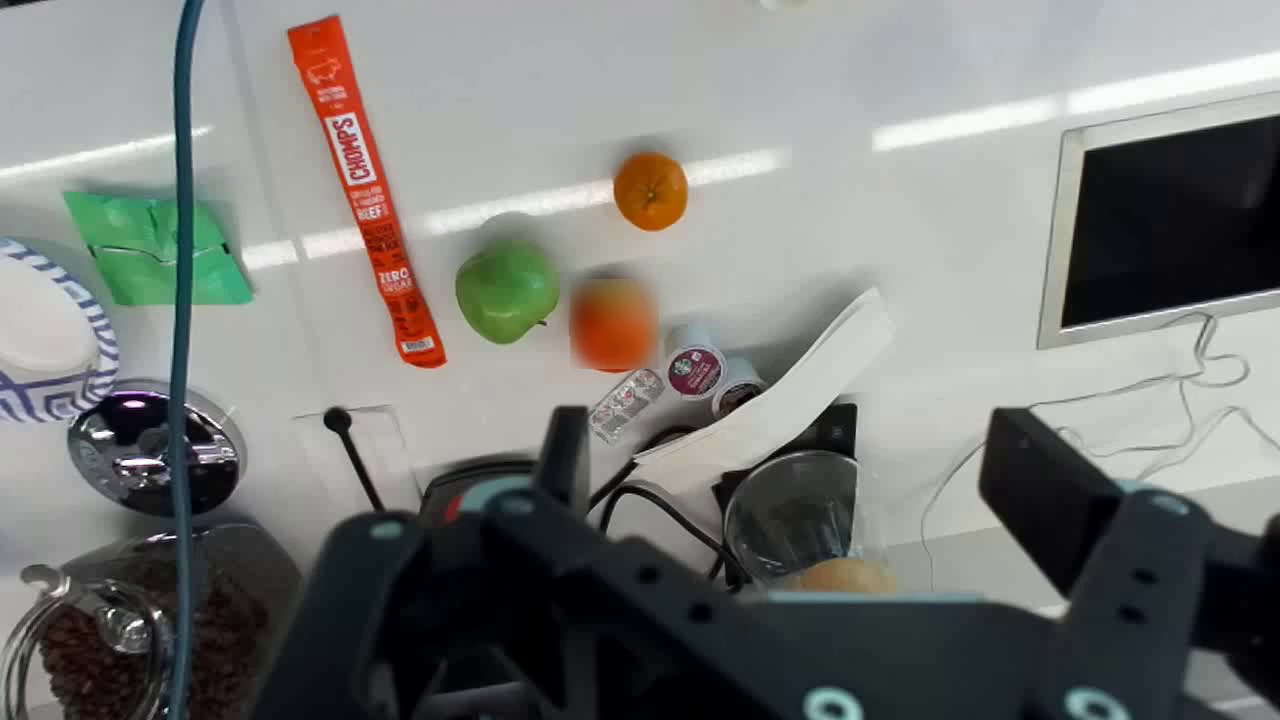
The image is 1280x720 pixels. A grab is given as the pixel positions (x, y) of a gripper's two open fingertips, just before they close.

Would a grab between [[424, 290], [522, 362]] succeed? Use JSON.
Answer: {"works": false, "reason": "slips"}

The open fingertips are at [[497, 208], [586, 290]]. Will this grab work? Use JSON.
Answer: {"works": false, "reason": "slips"}

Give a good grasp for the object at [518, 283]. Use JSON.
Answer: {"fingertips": [[479, 241], [531, 334]]}

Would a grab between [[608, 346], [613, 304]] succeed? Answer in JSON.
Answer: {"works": false, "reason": "too_narrow"}

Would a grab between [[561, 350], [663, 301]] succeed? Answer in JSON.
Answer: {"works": true}

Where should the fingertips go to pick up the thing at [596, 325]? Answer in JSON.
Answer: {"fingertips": [[559, 327], [665, 320]]}

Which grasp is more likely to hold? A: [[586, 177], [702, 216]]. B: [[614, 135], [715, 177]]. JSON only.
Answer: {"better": "A", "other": "slips"}

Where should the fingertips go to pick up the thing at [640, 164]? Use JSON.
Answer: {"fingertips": [[600, 198], [698, 172]]}

